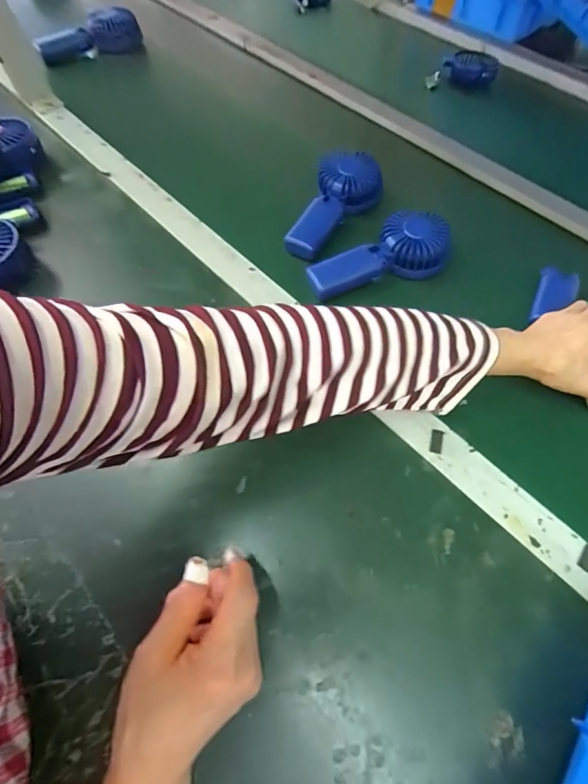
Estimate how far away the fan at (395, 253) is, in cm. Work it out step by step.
Endpoints: (306, 269), (451, 237)
Actual size ≈ 18.2 cm
Size in the image = √((451 - 306)² + (269 - 237)²) = 148 px
Focal length ≈ 400 px
Depth = focal length × actual size / size in the image = 400 × 18.2 / 148 = 49.2 cm
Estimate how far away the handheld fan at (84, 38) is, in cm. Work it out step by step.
Endpoints: (36, 44), (140, 27)
Actual size ≈ 19.5 cm
Size in the image = √((140 - 36)² + (44 - 27)²) = 105 px
Depth = focal length × actual size / size in the image = 400 × 19.5 / 105 = 74.3 cm
